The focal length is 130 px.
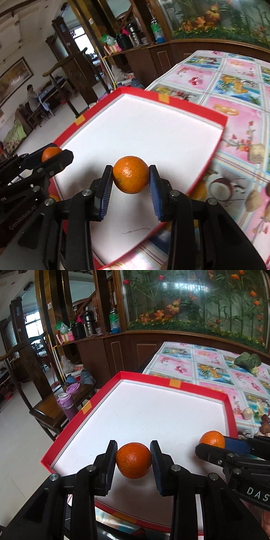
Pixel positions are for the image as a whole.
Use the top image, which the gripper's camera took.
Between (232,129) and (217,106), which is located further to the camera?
(217,106)

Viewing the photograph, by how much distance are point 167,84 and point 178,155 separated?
0.219 m

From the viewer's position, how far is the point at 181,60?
3.865 feet

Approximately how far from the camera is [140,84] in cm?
159.2

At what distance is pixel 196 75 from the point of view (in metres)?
0.313

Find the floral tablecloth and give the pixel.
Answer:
(241, 87)

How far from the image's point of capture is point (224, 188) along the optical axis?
116 millimetres

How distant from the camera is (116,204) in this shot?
0.146 m

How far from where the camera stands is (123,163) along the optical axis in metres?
0.107

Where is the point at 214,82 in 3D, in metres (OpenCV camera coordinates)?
(0.207, -0.135, 0.266)

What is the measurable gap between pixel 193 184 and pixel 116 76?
1937 mm

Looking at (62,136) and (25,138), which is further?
(25,138)

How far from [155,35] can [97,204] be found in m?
1.549

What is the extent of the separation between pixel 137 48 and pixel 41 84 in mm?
4061

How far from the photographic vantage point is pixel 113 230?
123mm

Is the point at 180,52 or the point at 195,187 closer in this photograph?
the point at 195,187

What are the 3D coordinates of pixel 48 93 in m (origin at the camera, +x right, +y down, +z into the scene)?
(-2.393, -1.172, 2.813)

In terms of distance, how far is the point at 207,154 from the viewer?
152 millimetres
